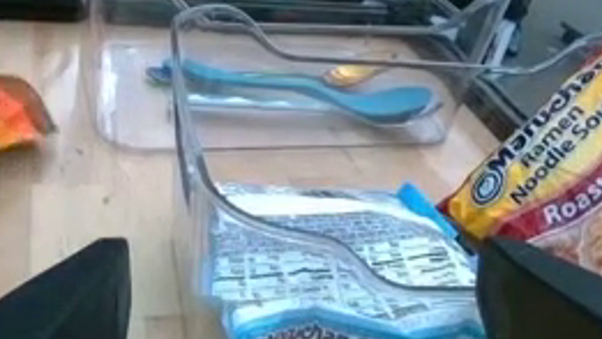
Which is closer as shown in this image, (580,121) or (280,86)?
(580,121)

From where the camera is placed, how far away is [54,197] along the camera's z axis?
371mm

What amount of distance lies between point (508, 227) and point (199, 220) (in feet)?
0.516

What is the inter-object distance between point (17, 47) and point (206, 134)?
162 mm

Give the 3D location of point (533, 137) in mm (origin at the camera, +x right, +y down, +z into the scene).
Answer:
(113, -16, 378)

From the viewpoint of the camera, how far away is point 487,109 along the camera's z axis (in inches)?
20.52

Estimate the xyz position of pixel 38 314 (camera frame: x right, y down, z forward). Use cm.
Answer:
(-2.8, 1.5, 7.6)

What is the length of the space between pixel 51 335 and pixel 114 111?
0.388m

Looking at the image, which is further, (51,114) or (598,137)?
(51,114)

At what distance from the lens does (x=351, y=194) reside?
327 millimetres

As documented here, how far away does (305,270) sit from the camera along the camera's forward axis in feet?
0.946

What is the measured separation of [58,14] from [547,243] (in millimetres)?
379

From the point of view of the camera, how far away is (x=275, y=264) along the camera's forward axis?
0.938 ft

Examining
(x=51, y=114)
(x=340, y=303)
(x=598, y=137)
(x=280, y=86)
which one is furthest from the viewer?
(x=280, y=86)

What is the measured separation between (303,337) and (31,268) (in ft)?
0.439

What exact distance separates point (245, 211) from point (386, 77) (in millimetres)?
241

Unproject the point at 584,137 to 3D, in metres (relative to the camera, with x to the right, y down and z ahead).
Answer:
(0.131, -0.016, 0.359)

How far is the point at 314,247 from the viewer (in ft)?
0.968

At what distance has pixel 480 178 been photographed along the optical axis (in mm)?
391

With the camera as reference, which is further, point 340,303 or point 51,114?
point 51,114

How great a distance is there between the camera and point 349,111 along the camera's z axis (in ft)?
1.605

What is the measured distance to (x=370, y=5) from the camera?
0.631 metres

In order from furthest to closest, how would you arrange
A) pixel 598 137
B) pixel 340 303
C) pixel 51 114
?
pixel 51 114 > pixel 598 137 > pixel 340 303
